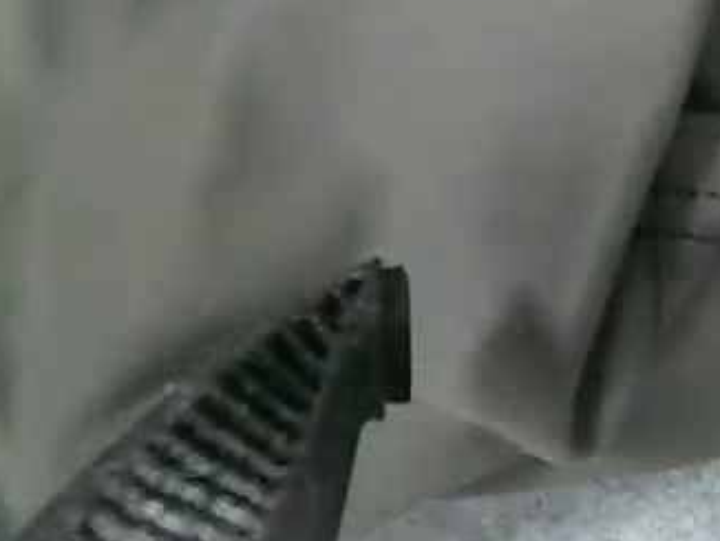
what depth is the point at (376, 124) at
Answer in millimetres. 157 mm
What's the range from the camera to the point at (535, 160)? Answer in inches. 5.8 in
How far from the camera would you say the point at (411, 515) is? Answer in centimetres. 18.8 cm
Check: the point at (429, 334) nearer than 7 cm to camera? no
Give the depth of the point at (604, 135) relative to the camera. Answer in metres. 0.144 m
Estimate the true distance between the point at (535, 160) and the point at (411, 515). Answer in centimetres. 7.4 cm
